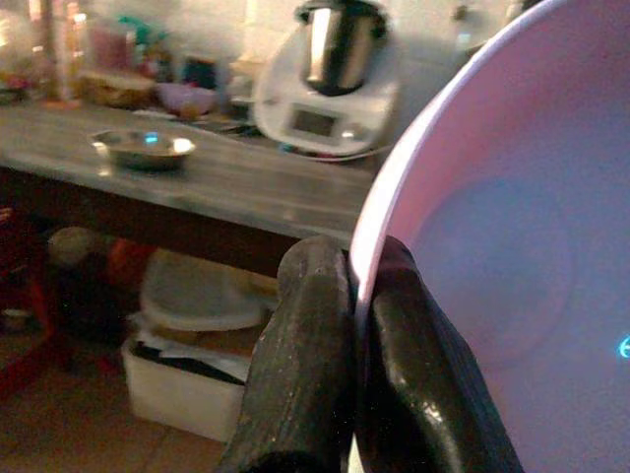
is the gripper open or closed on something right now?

Closed on a rim

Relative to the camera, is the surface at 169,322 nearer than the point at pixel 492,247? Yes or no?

No.

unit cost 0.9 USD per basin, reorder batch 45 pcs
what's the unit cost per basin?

0.9 USD

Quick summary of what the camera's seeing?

A blurry kitchen view with a dark gripper holding the rim of a pale purple bowl or basin, and a long counter with a white appliance and a shallow metal dish behind it.

